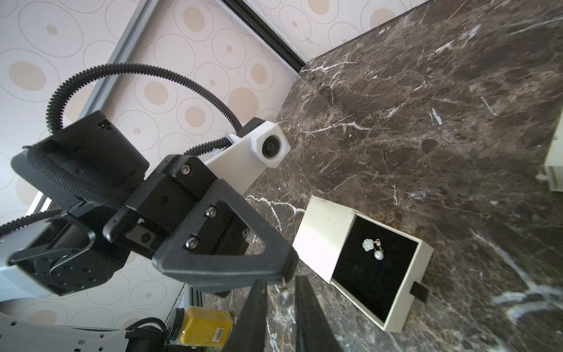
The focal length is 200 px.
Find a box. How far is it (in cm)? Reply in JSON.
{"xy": [376, 282], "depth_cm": 18.5}
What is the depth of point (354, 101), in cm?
35.3
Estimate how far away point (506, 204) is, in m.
0.154
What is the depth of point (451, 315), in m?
0.153
